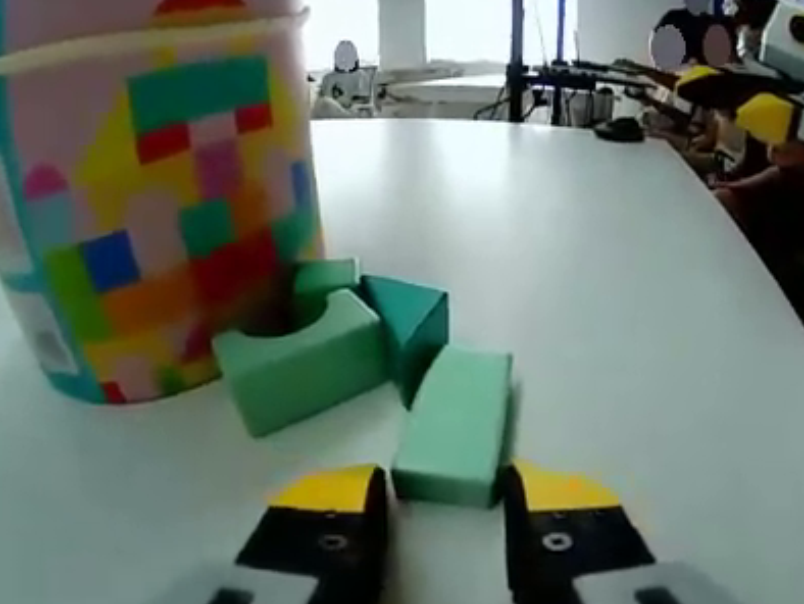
object width the rectangular block near (x=449, y=449): 29mm.
the rectangular block near (x=449, y=449) depth value: 119mm.
